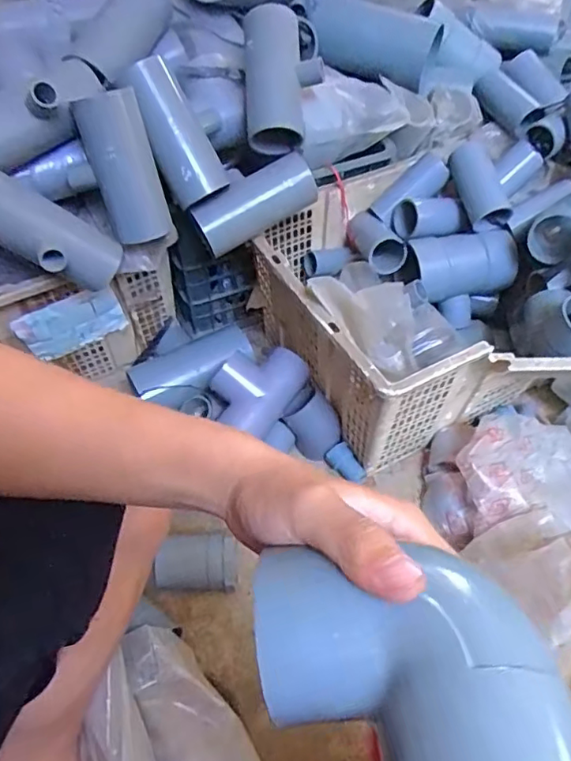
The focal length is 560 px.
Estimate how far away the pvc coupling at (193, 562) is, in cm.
68.5
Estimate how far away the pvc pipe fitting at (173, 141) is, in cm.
65.1
